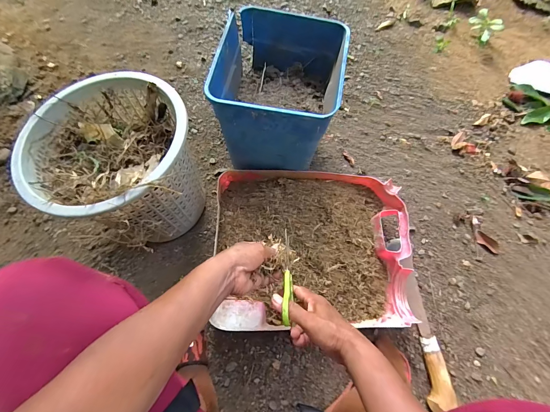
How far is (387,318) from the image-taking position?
64.7 centimetres

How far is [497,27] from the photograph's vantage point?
109.9cm

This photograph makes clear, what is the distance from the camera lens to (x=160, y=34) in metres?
1.08

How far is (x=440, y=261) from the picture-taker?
2.407ft

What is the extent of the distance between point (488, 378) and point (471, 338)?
8.1 centimetres

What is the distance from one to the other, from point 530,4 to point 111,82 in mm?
1595

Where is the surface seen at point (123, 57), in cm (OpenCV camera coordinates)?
(-54.9, -53.8, 106.3)

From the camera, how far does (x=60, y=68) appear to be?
105.4 centimetres

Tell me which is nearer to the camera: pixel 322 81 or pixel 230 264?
pixel 230 264

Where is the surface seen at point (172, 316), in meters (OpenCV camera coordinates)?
(-0.109, 0.118, 0.315)

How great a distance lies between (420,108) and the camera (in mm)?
956

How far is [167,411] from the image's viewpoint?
13.23 inches

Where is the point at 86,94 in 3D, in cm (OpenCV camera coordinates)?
(-36.9, -22.0, 57.7)

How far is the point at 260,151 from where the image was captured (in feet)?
2.10

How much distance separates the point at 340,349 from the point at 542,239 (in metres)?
0.74

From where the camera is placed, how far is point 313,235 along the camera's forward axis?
0.64 meters

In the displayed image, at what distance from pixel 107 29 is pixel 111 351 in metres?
1.28

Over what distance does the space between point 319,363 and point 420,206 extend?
471 mm

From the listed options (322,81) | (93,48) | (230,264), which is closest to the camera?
(230,264)

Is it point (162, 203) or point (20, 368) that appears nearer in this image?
point (20, 368)

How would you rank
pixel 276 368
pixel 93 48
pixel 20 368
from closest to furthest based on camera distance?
pixel 20 368 → pixel 276 368 → pixel 93 48

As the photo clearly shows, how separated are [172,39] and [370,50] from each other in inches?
28.58

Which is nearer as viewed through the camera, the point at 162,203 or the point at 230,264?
the point at 230,264
